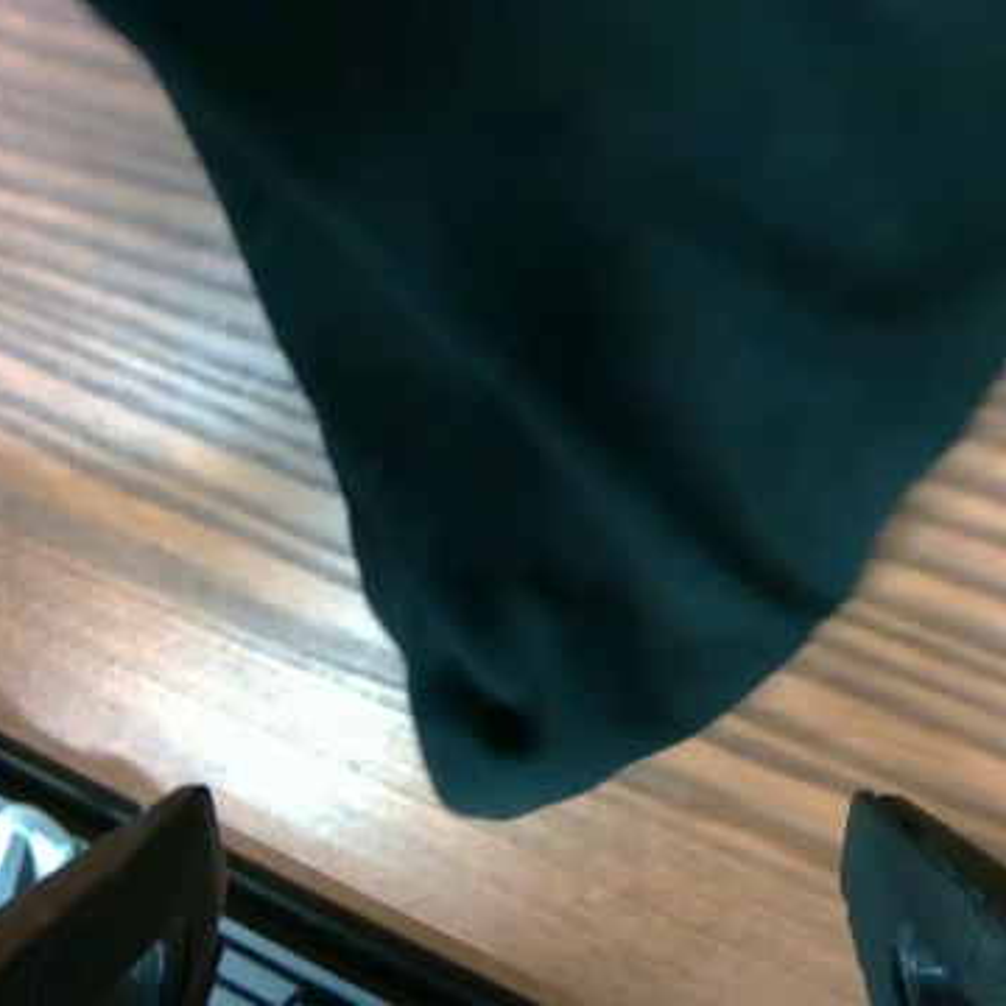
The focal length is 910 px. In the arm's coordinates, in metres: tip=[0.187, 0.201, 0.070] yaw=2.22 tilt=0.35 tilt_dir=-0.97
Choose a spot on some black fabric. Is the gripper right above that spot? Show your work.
Black fabric: pixel (663, 238)
Going straight down, the gripper lands at: (701, 542)
Offset right in the image ≈ -0.011 m
Offset up in the image ≈ 0.050 m
Image right, in the arm's axes = (cos(yaw), sin(yaw)) = (cos(2.22), sin(2.22)) = (-0.605, 0.797)
Image up, in the arm's axes = (-sin(yaw), cos(yaw)) = (-0.797, -0.605)
Move = offset right × image right + offset up × image up = -0.011 × (-0.605, 0.797) + 0.050 × (-0.797, -0.605) = (-0.033, -0.039) m
Goal = tip + move = (0.187, 0.201) + (-0.033, -0.039) = (0.154, 0.162) m
Distance to move = √((-0.033)² + (-0.039)²) = 0.051 m
Lined up (within 0.02 m)? 0.051 ≥ 0.02, so no
